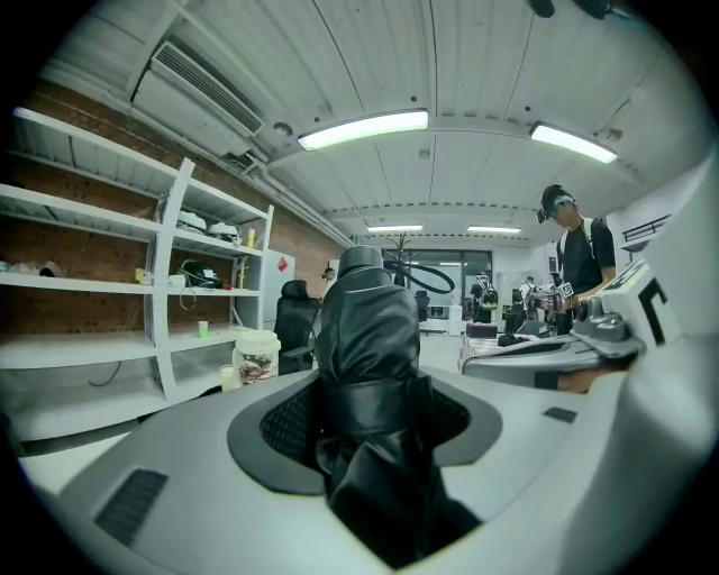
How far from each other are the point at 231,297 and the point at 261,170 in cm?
164.8

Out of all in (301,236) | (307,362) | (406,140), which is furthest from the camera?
(301,236)

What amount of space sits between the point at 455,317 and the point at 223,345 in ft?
16.102

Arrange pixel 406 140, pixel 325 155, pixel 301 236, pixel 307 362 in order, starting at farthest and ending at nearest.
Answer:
pixel 301 236 > pixel 325 155 > pixel 406 140 > pixel 307 362

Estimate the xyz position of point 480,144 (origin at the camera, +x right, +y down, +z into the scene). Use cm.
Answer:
(140.2, -168.3, 141.4)

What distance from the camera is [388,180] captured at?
7.987 ft

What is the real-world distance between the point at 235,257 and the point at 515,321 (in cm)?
292.5

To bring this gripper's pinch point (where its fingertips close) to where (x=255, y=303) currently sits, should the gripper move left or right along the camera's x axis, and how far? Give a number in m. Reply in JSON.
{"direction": "left", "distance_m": 1.170}

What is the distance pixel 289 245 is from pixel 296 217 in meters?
0.601

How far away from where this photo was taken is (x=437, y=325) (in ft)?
14.654

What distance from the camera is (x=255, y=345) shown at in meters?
0.284

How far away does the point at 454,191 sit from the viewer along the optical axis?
2.470 m

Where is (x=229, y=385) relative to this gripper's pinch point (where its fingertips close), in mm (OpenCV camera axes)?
(-317, 181, 192)

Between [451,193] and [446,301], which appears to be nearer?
[451,193]

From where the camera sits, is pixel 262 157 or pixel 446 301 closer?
pixel 262 157

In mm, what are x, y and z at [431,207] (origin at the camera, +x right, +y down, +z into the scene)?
(1354, -1524, 2988)

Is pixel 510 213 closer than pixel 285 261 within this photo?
No

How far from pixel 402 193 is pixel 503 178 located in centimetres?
168.6

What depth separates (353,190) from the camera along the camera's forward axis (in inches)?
109.49

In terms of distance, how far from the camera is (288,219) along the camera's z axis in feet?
9.255

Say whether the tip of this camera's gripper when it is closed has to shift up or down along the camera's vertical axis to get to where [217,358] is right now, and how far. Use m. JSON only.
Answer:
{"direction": "down", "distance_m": 0.821}

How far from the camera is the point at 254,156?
153.2 centimetres

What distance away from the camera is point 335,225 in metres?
4.226

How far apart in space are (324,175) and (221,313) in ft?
8.016

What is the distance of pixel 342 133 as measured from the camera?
3.953ft

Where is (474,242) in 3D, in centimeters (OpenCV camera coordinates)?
(304.3, -118.1, 403.2)

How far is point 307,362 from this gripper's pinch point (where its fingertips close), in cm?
144.7
